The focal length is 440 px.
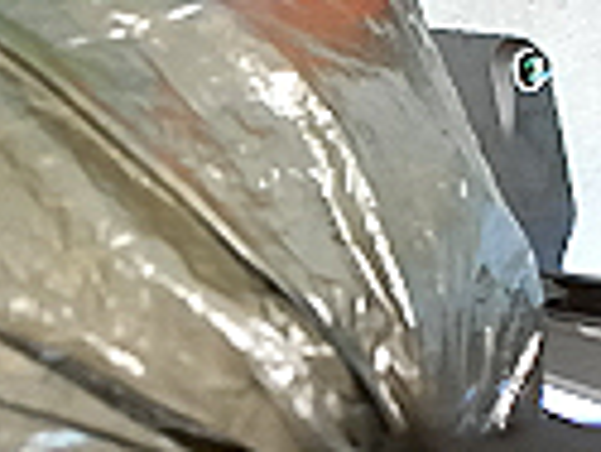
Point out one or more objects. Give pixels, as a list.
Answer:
- trash bag [170,242]

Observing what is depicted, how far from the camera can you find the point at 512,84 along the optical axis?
1.897ft

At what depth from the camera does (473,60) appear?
56.6cm

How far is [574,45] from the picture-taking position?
104.2cm

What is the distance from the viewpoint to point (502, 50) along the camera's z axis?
1.909ft

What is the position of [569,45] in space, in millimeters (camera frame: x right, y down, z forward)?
(614, -414, 1038)

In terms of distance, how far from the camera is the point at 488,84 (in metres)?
0.570

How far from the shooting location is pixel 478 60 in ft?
1.864

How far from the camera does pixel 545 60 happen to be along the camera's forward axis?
574 mm

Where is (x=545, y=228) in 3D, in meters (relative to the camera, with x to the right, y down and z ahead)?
(0.316, 0.003, 0.586)

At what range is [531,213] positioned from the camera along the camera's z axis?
57.9cm
